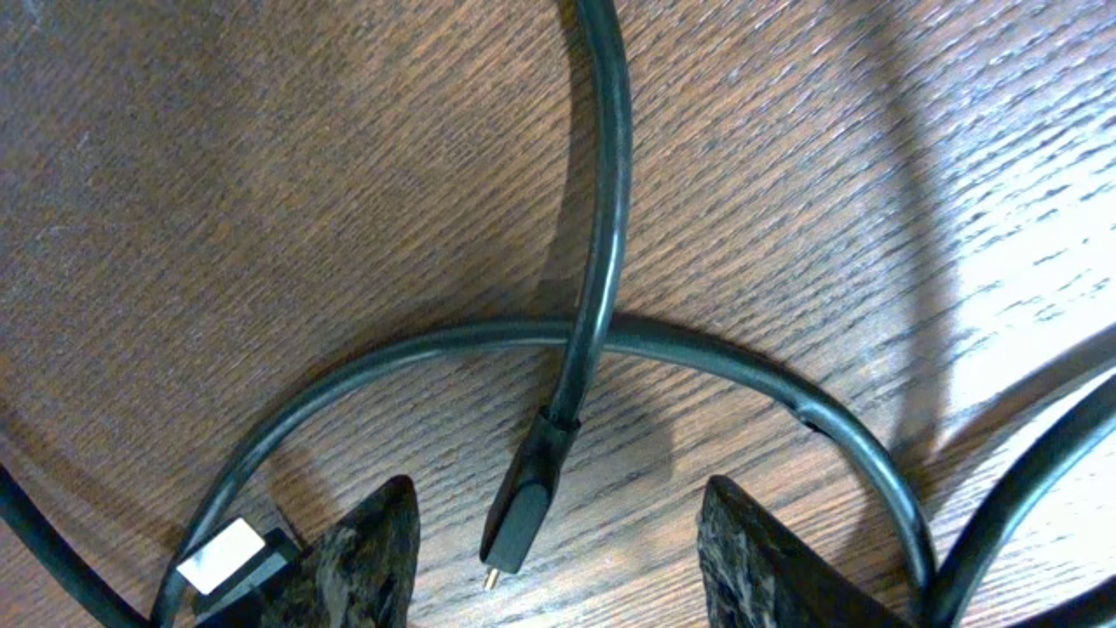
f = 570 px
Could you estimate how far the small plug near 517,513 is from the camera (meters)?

0.098m

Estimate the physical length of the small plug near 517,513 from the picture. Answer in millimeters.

28mm

